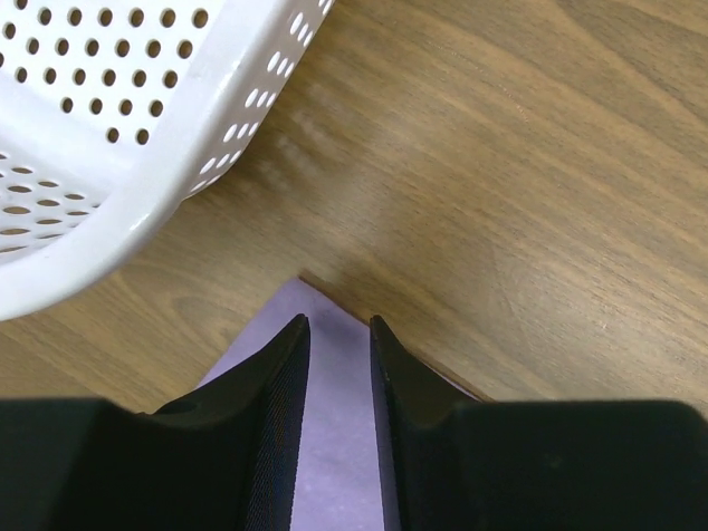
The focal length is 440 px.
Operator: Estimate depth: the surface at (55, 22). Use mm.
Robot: 163 millimeters
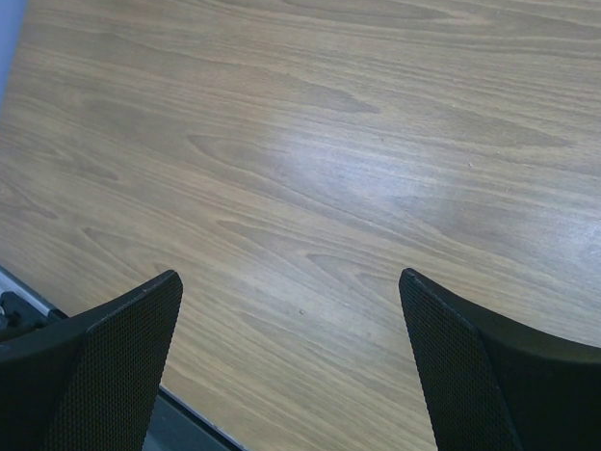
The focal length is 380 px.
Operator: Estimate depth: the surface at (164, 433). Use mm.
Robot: 370 millimeters
